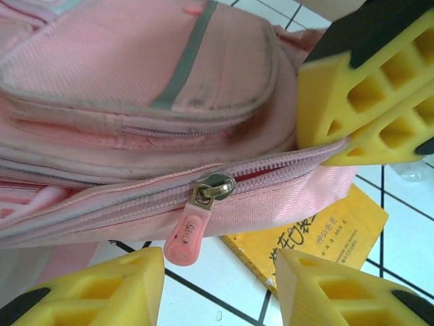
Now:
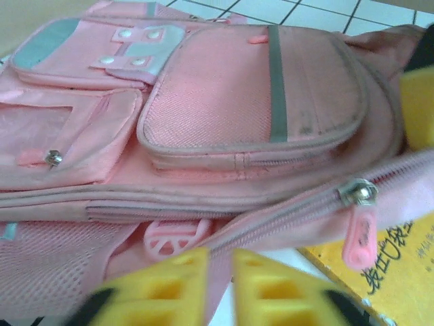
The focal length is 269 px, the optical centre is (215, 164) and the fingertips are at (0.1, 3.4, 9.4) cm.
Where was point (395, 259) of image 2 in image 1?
[298, 244]
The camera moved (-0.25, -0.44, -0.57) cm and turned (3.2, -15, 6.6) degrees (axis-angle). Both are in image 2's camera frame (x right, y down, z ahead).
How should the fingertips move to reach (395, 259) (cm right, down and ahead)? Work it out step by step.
Match in image 1: (298, 244)
Lens distortion: small
With the camera's turn undone = (298, 244) rotated by (-3.2, 15, -6.6) degrees = (398, 257)
Parallax in x = 398 - 395 = 3 px, too small to triangulate
Depth ≈ 20.2 cm
Right of the camera = (x - centre x) * depth / focal length = (395 - 215) * 20.2 / 269 = 13.5 cm
Down from the camera = (y - centre y) * depth / focal length = (259 - 164) * 20.2 / 269 = 7.1 cm
From the fingertips = (right, down, depth) - fingertips = (13.5, 7.1, 20.2) - (0.1, 3.4, 9.4) = (13.4, 3.7, 10.8) cm
Would closing now pinch that exact spot? no
